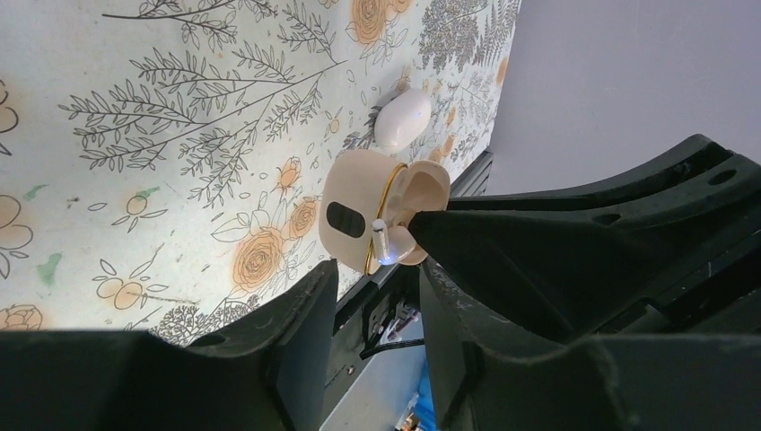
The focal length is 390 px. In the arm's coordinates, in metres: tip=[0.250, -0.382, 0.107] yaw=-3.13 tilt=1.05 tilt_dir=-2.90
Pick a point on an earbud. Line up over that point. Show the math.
Earbud: at (395, 242)
Spot straight below the gripper: (209, 195)
Error right in the image ≈ 0.017 m
Error up in the image ≈ 0.000 m
Image right, in the arm's axes = (cos(yaw), sin(yaw)) = (cos(-3.13), sin(-3.13)) = (-1.000, -0.012)
Image up, in the arm's axes = (-sin(yaw), cos(yaw)) = (0.012, -1.000)
Move = error right · image right + error up · image up = 0.017 · (-1.000, -0.012) + 0.000 · (0.012, -1.000) = (-0.017, 0.000) m
Target = tip + move = (0.250, -0.382) + (-0.017, 0.000) = (0.233, -0.382) m
Length of the move = √((-0.017)² + 0.000²) = 0.017 m
Lined up before the move (within 0.02 m)? 0.017 < 0.02, so yes
